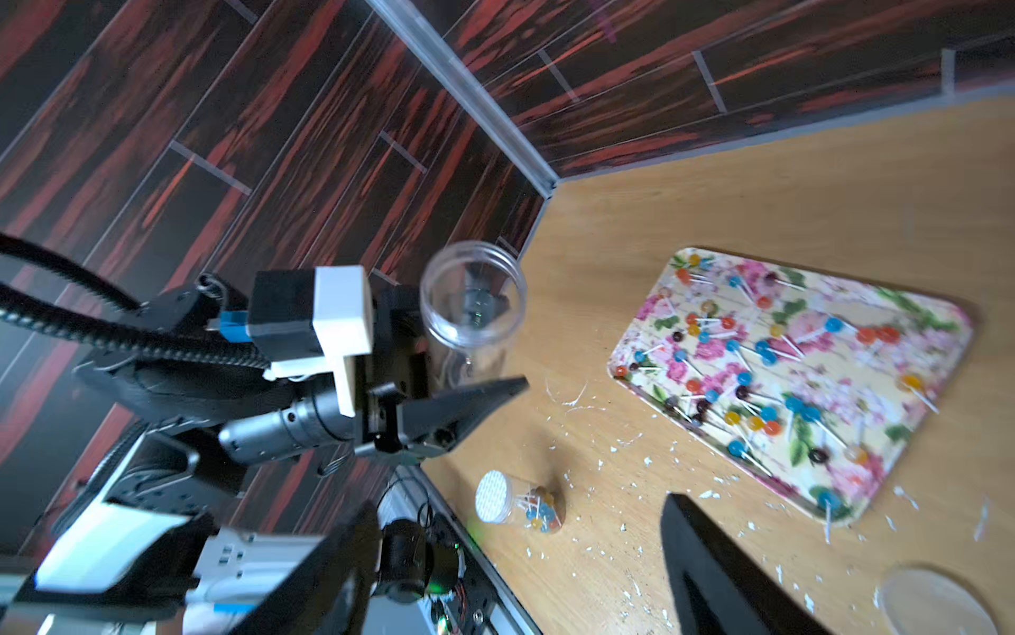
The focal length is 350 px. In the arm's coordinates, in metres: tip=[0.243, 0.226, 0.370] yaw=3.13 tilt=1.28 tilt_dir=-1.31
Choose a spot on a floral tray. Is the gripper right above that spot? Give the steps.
Floral tray: pixel (928, 314)
Spot straight below the gripper: (806, 605)
Gap right in the image ≈ 0.185 m
Gap up in the image ≈ 0.188 m
Image right, in the arm's axes = (cos(yaw), sin(yaw)) = (cos(3.13), sin(3.13)) = (-1.000, 0.012)
Image up, in the arm's axes = (-sin(yaw), cos(yaw)) = (-0.012, -1.000)
Move = gap right × image right + gap up × image up = 0.185 × (-1.000, 0.012) + 0.188 × (-0.012, -1.000) = (-0.187, -0.186) m
New position = tip + move = (0.243, 0.226) + (-0.187, -0.186) = (0.056, 0.040) m
Distance to move = √((-0.187)² + (-0.186)²) = 0.264 m
Lined up (within 0.02 m)? 0.264 ≥ 0.02, so no
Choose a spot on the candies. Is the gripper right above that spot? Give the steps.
Candies: pixel (763, 352)
Spot straight below the gripper: (806, 605)
Gap right in the image ≈ 0.056 m (measured parallel to the ground, though from here the point appears left of the landing spot)
Gap up in the image ≈ 0.207 m
Image right, in the arm's axes = (cos(yaw), sin(yaw)) = (cos(3.13), sin(3.13)) = (-1.000, 0.012)
Image up, in the arm's axes = (-sin(yaw), cos(yaw)) = (-0.012, -1.000)
Move = gap right × image right + gap up × image up = 0.056 × (-1.000, 0.012) + 0.207 × (-0.012, -1.000) = (-0.058, -0.206) m
New position = tip + move = (0.243, 0.226) + (-0.058, -0.206) = (0.185, 0.020) m
Distance to move = √((-0.058)² + (-0.206)²) = 0.214 m
Lined up (within 0.02 m)? 0.214 ≥ 0.02, so no
